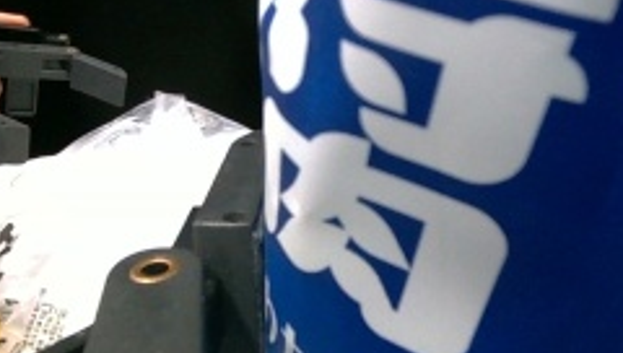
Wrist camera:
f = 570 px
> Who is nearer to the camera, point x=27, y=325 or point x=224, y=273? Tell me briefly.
Should be point x=224, y=273.
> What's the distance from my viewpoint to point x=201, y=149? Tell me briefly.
About 422 mm from the camera.
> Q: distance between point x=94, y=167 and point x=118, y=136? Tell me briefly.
My estimate is 30 mm.
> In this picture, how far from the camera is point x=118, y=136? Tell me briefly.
It's roughly 411 mm from the lens.
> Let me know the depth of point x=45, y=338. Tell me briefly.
It's about 360 mm away.
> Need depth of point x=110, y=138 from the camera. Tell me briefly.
Somewhere near 407 mm.
